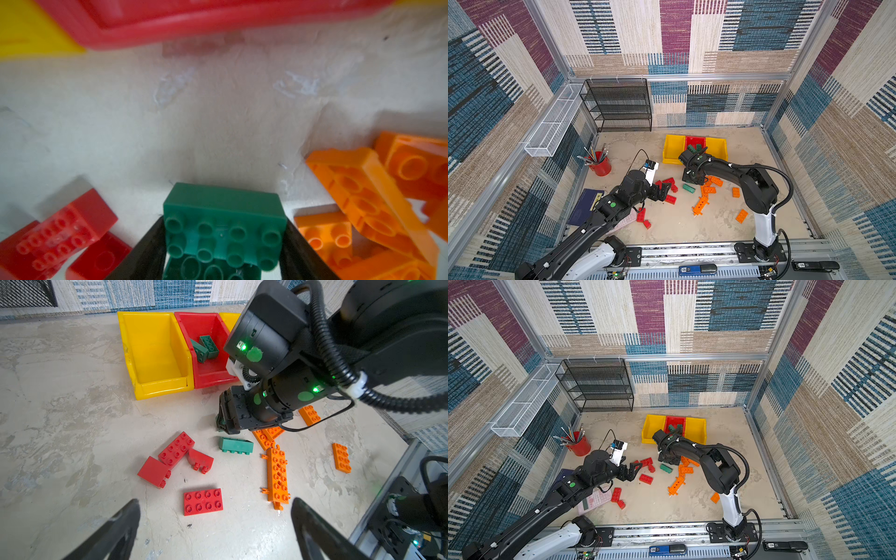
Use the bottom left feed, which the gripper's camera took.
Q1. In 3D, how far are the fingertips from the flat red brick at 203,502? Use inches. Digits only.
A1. 7.3

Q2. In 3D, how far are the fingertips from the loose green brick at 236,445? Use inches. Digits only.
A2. 8.8

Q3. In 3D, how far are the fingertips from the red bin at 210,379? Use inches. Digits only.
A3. 11.6

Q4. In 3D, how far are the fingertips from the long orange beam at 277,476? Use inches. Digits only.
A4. 10.0

